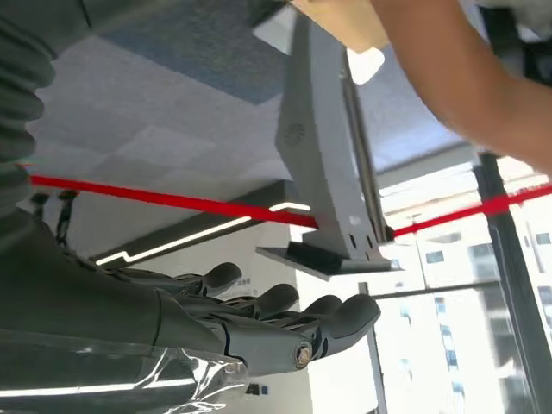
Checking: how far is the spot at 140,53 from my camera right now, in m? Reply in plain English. The spot at 140,53 lies at roughly 1.66 metres from the camera.
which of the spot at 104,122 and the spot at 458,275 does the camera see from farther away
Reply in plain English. Of the spot at 104,122 and the spot at 458,275, the one sitting further away is the spot at 458,275.
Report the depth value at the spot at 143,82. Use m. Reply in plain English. The spot at 143,82 appears at a camera distance of 1.87 metres.
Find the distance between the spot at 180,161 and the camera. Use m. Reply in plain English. The camera's distance to the spot at 180,161 comes out to 2.91 metres.
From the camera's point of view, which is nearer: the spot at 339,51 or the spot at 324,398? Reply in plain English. Of the spot at 339,51 and the spot at 324,398, the one in front from the camera's view is the spot at 339,51.
